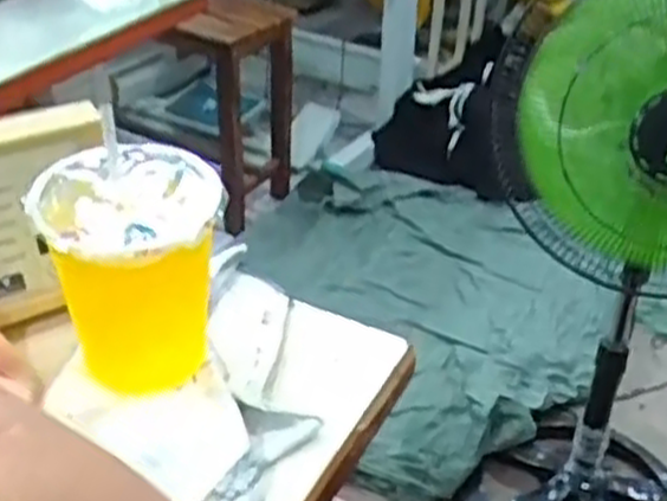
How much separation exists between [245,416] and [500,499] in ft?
3.30

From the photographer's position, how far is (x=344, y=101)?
280.1 cm

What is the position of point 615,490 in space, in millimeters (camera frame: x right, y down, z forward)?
(460, 392, 1447)

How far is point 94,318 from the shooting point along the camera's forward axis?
0.62m

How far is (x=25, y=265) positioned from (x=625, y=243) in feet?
2.15

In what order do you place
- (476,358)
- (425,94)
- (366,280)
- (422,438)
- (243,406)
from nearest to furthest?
(243,406)
(422,438)
(476,358)
(366,280)
(425,94)

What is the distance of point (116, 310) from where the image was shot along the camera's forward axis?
61.8cm

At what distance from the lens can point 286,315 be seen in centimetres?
71.0

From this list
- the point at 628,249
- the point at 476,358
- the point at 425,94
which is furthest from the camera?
the point at 425,94

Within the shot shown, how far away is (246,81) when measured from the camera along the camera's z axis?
278.2 centimetres

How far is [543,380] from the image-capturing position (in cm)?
170.0

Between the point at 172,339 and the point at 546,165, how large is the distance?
23.96 inches

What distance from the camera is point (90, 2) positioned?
1.43 meters

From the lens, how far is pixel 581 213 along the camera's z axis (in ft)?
3.85

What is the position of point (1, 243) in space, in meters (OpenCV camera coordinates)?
(-0.234, -0.005, 0.659)

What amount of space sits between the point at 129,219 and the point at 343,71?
222.4 centimetres

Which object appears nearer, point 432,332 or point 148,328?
point 148,328

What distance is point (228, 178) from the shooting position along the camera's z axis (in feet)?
6.77

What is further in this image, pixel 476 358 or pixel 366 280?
pixel 366 280

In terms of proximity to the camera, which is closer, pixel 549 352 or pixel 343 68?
pixel 549 352

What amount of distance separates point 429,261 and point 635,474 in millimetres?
749

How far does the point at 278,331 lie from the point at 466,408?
90.2cm

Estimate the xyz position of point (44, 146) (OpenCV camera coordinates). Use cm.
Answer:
(-19.9, -7.2, 63.8)
